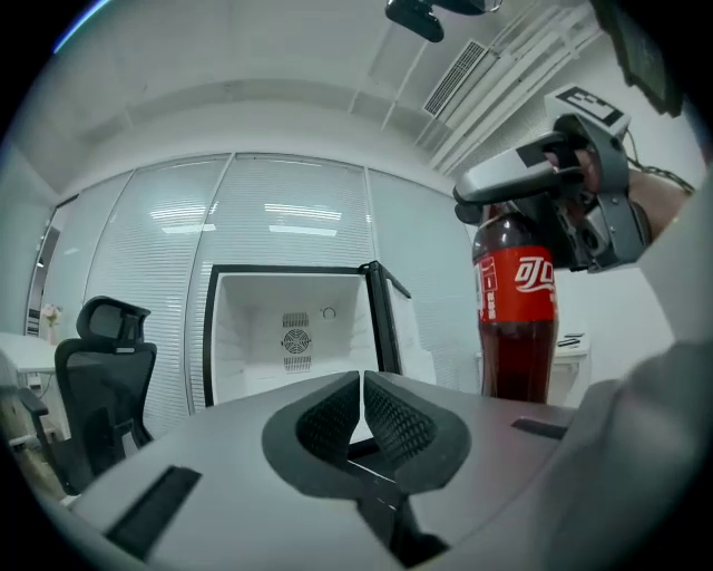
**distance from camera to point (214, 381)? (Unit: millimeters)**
256

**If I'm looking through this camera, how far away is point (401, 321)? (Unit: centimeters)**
51.7

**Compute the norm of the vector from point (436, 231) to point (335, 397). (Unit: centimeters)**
153.0

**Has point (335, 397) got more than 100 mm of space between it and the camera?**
no

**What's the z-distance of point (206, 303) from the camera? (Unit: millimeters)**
303

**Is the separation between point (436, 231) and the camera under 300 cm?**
yes

